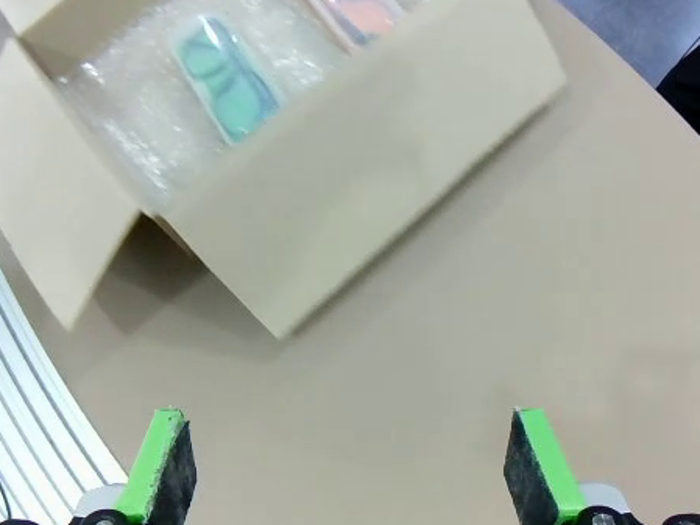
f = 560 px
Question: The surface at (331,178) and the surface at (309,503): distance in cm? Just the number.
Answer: 24.3

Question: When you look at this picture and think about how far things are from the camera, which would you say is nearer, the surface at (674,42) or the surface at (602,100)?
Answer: surface at (602,100)

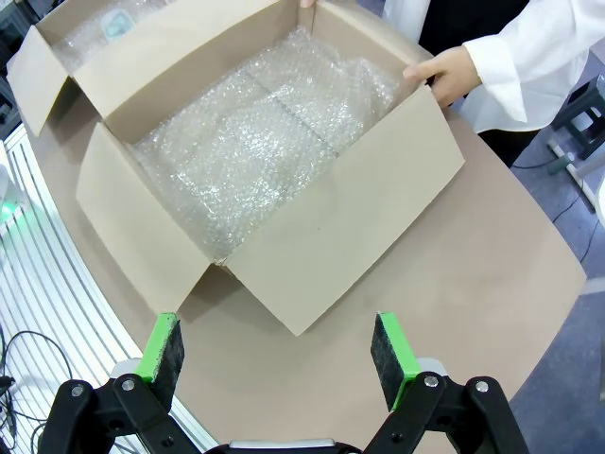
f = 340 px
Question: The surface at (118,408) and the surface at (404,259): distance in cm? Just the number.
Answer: 40.9

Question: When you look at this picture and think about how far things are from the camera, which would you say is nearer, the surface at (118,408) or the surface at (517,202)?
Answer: surface at (118,408)

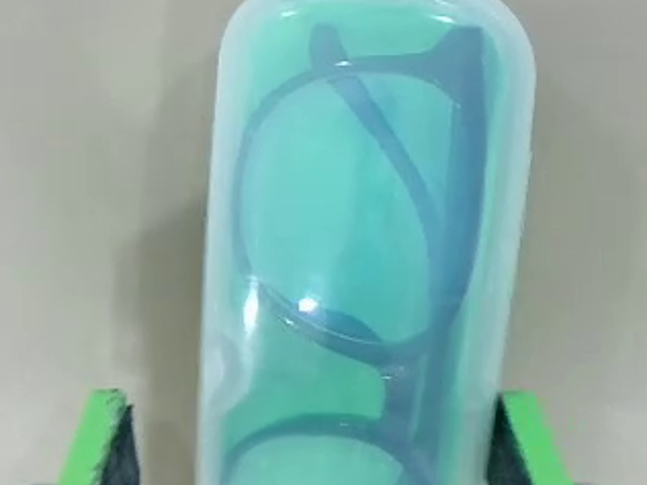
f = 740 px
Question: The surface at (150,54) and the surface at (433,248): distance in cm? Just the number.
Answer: 7.5

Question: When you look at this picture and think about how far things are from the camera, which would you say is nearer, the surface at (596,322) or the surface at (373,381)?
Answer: surface at (373,381)

